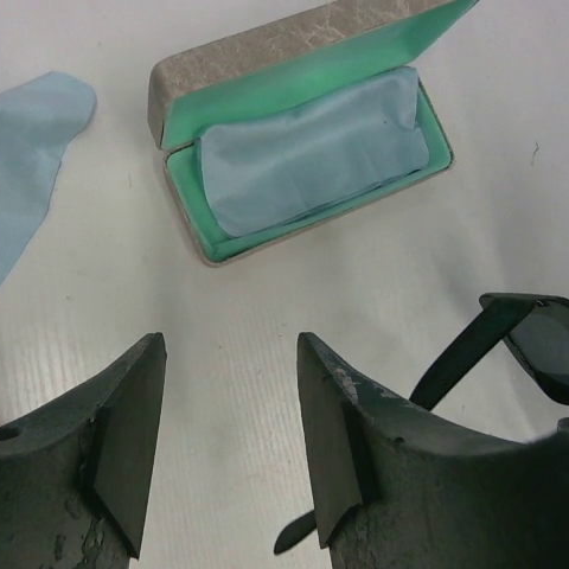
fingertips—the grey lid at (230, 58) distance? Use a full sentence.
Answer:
The straight-line distance between the gripper tips and the grey lid at (230, 58) is 11.1 cm.
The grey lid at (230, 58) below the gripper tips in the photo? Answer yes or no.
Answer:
No.
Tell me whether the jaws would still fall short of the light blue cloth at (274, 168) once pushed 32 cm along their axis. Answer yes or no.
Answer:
No.
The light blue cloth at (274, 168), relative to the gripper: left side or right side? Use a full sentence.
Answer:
To center on the light blue cloth at (274, 168), the arm must translate right.
